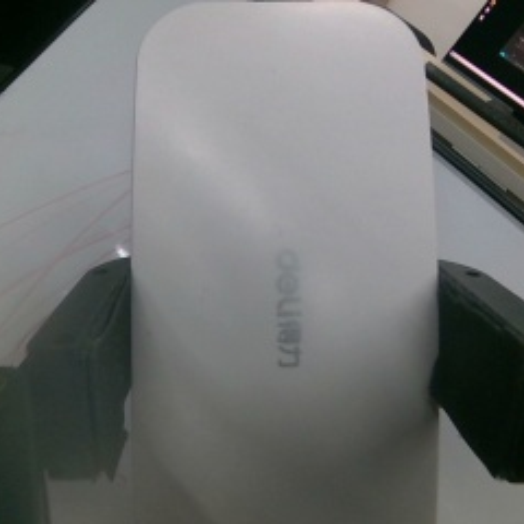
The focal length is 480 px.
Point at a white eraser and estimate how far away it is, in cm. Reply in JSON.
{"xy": [284, 256], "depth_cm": 8.8}
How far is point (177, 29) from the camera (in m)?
0.098
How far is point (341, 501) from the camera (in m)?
0.086
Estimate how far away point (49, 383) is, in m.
0.067
